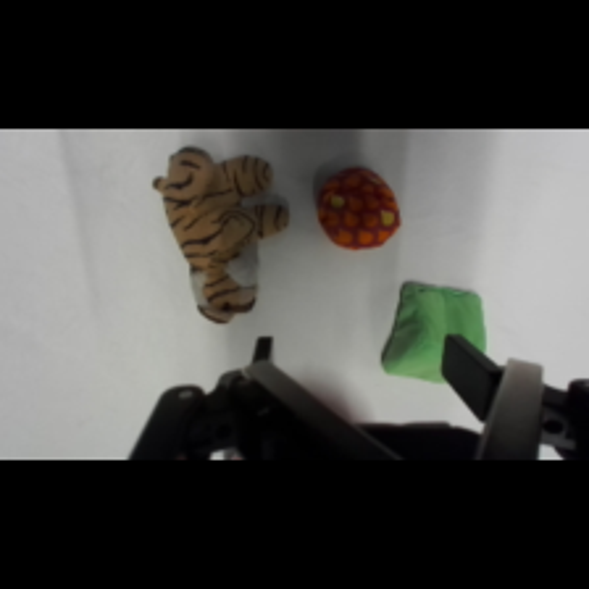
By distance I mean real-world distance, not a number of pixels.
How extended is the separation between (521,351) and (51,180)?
491 mm

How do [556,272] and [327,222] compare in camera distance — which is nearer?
[327,222]

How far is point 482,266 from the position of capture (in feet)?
1.05

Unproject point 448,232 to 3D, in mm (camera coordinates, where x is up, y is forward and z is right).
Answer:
(64, 308, 148)

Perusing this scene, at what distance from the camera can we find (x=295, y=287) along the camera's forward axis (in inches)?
12.31

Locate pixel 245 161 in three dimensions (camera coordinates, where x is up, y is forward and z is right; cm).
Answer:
(11.3, 26.2, -4.1)

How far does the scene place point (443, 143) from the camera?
0.933 feet

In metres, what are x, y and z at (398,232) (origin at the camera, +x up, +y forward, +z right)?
(0.063, 0.304, 0.098)

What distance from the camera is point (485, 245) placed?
0.31 m

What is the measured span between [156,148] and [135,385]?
0.23 m

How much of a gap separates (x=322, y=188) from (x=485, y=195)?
16.1 cm

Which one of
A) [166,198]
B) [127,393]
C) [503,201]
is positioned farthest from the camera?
[127,393]

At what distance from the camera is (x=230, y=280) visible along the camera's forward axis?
252 mm

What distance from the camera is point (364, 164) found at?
28.5cm

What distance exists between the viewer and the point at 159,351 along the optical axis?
12.68 inches

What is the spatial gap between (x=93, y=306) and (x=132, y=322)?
0.04 m

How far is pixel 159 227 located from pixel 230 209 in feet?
0.32

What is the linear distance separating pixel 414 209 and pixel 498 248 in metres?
0.10

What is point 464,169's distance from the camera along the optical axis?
29.2cm

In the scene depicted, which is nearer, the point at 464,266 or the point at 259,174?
the point at 259,174

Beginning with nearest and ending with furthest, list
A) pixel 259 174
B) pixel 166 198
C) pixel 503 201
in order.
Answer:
1. pixel 166 198
2. pixel 259 174
3. pixel 503 201

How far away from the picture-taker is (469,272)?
1.051 feet
